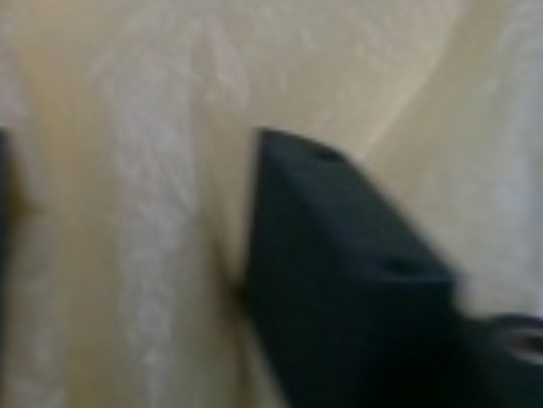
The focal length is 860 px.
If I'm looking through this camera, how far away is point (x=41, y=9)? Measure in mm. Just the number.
114

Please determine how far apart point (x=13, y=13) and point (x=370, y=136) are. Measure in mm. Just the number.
49

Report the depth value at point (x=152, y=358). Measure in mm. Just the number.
89

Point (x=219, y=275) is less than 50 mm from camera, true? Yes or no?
no

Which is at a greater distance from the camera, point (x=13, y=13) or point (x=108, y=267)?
point (x=13, y=13)

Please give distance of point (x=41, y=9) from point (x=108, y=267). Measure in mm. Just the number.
42

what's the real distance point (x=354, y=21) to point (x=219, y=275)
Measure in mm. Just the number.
45

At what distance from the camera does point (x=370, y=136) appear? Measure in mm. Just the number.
109

